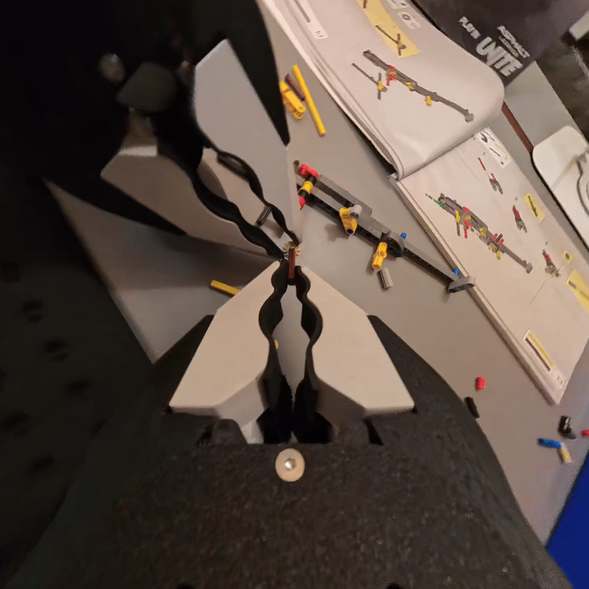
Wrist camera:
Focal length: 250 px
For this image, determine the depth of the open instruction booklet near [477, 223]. 25.8 cm
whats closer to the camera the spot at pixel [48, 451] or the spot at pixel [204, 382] the spot at pixel [204, 382]
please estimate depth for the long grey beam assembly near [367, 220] 20.8 cm
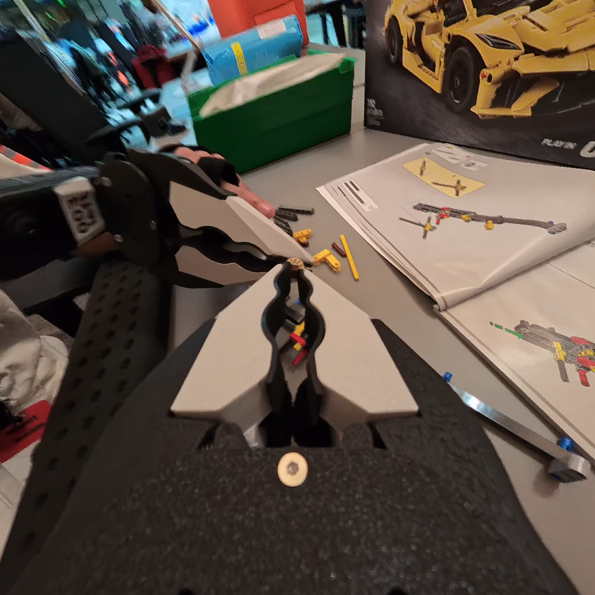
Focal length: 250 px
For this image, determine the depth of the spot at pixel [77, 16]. 400.0 cm
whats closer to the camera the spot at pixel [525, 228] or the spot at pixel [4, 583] the spot at pixel [4, 583]
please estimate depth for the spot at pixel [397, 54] 36.2 cm
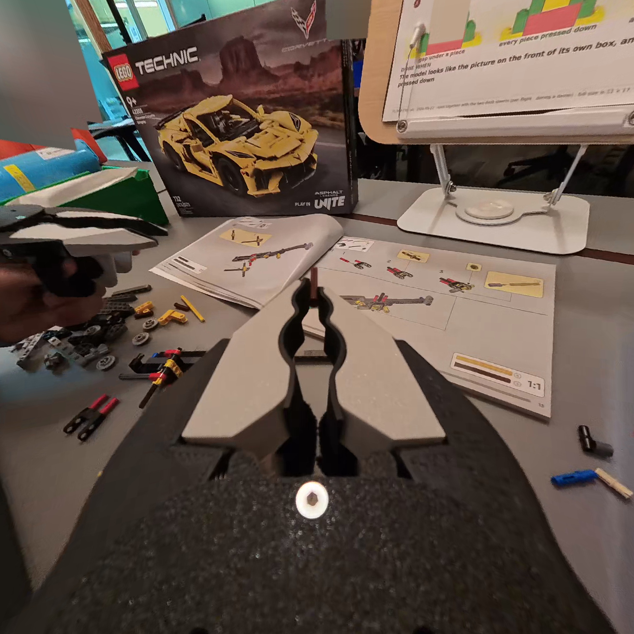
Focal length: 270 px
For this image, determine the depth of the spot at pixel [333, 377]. 8.1 cm
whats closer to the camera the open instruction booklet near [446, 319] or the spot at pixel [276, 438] the spot at pixel [276, 438]
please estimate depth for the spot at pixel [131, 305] 37.3 cm
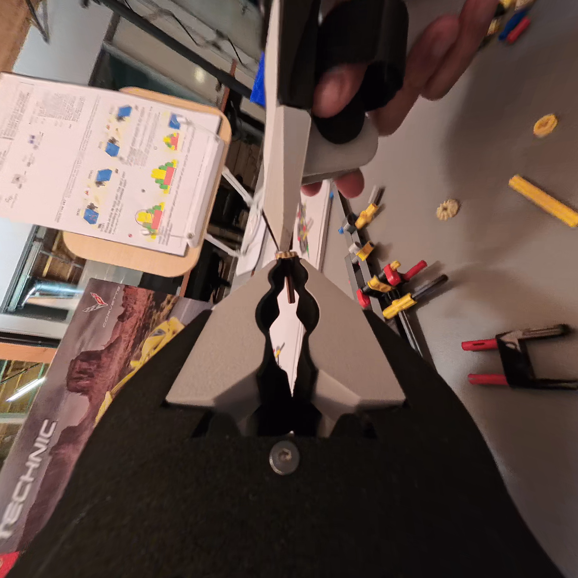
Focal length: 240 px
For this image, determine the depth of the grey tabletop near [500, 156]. 13.8 cm
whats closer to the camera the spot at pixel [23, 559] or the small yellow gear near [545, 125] the spot at pixel [23, 559]
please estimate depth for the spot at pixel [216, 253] 219.2 cm
